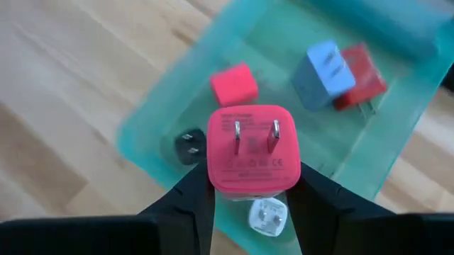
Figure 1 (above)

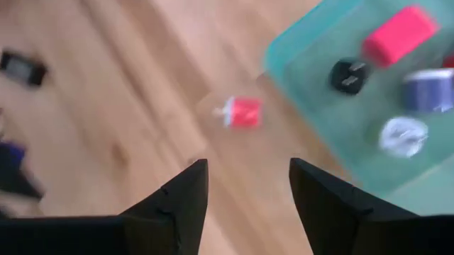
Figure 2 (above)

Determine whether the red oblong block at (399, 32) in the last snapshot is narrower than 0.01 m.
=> Nope
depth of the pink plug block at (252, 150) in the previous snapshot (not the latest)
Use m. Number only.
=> 0.085
